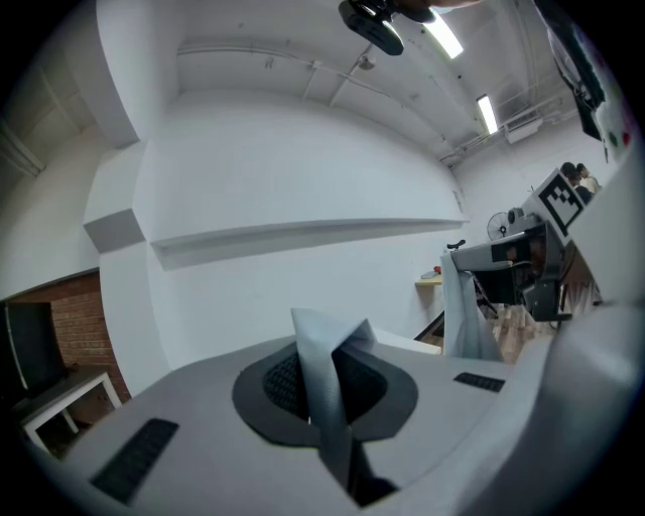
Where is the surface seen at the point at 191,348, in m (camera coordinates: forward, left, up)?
(0.716, 0.836, -0.585)

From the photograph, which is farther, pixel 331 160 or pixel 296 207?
pixel 331 160

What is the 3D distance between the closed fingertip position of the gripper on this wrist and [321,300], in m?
1.08

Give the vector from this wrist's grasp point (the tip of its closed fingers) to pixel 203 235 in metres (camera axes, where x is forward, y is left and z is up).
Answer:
(0.658, 0.715, 0.190)

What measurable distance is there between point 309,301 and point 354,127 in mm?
2009

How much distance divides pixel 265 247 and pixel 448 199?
3.49 m

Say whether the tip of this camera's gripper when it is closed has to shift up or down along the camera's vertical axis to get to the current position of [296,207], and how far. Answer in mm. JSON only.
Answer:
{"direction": "up", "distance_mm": 408}

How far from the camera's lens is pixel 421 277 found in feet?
5.67

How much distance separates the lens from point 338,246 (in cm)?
128.3

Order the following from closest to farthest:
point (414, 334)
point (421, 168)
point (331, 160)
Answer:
point (331, 160) → point (414, 334) → point (421, 168)

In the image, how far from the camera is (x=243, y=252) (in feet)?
3.15

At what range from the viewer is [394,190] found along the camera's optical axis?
155.8cm

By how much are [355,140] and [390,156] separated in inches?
23.16

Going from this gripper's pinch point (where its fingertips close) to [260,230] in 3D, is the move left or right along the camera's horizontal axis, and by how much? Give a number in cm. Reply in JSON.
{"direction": "left", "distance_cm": 42.0}

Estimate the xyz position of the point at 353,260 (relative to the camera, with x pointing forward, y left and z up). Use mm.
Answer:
(1327, -283, -22)

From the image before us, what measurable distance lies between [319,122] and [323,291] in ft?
5.48

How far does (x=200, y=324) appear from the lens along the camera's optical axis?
0.77 m

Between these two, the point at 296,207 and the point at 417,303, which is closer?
the point at 296,207

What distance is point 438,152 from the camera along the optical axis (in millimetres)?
2504

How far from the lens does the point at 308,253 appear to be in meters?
1.16

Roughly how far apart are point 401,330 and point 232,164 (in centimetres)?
215.9

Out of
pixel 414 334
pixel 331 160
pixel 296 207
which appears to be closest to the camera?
pixel 296 207

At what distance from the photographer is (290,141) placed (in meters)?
1.07

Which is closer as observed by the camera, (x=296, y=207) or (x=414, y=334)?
(x=296, y=207)

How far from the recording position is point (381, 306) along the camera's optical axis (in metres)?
1.39

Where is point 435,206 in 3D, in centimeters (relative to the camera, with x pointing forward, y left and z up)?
(203.7, -184.7, 84.1)

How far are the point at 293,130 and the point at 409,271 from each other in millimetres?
1902
